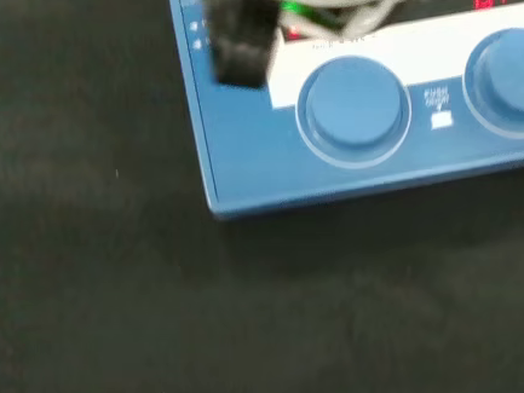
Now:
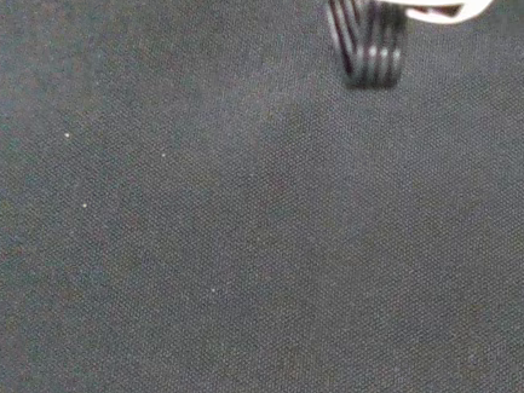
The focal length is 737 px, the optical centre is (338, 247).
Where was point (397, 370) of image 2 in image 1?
out of view
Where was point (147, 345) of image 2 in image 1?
out of view
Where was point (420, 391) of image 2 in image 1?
out of view
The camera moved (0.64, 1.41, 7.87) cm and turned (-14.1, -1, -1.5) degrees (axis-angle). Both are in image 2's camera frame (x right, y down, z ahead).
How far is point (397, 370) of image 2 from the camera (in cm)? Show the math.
In image 1: out of view, so can't triangulate
Estimated depth ≈ 17.0 cm
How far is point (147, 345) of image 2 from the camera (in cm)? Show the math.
In image 1: out of view, so can't triangulate
Estimated depth ≈ 17.1 cm
